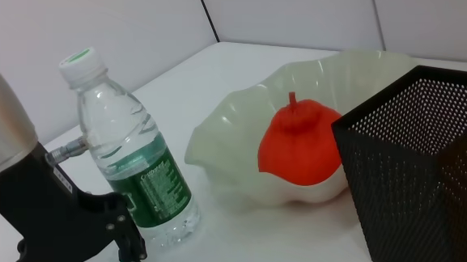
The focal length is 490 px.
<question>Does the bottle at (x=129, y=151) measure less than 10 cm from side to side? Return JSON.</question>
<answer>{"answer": true}</answer>
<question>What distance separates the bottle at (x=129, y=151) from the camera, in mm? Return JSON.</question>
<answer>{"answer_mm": 386}</answer>
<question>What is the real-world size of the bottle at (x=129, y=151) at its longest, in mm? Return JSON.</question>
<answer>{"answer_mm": 177}</answer>
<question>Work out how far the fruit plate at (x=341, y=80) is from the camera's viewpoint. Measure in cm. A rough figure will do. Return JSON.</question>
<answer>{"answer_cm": 49}</answer>
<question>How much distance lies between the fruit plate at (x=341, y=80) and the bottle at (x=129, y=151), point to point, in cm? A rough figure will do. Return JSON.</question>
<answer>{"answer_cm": 23}</answer>
